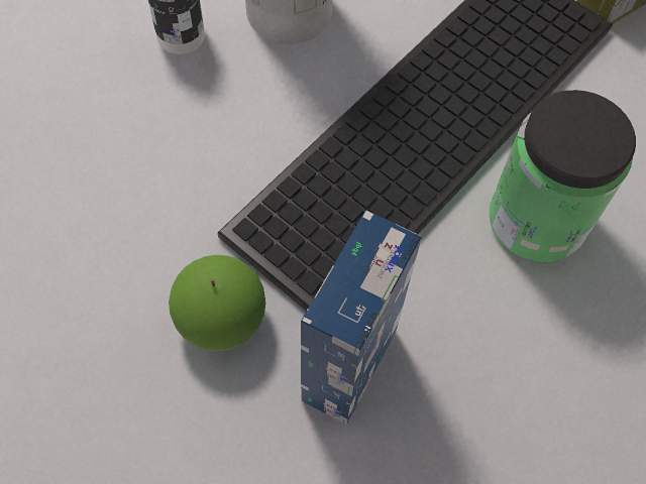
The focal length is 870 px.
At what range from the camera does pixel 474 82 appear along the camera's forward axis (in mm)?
837

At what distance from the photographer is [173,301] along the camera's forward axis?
27.15 inches

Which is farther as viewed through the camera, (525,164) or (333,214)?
(333,214)

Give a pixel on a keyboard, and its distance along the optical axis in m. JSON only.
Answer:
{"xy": [413, 135], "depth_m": 0.812}

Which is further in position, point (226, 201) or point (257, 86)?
point (257, 86)

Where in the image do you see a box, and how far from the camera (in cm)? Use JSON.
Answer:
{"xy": [355, 315], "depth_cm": 55.2}

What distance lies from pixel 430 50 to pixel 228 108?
205mm

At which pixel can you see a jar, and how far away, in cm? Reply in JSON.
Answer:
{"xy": [561, 174], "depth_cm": 64.8}

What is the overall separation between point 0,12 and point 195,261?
1.253ft

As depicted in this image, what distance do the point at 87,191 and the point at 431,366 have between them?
34.7 cm

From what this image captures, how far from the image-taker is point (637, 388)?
72.3cm

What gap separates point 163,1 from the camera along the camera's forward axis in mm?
798

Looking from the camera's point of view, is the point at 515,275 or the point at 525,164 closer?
the point at 525,164

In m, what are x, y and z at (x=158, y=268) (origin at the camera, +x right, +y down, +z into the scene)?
(-0.143, 0.023, 0.762)

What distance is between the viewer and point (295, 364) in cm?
72.6

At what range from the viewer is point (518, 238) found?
2.447 feet

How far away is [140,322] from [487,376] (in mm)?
294

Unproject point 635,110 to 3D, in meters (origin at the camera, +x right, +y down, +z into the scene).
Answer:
(0.303, -0.128, 0.847)

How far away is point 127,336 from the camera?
734 millimetres

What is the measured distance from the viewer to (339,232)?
2.501ft
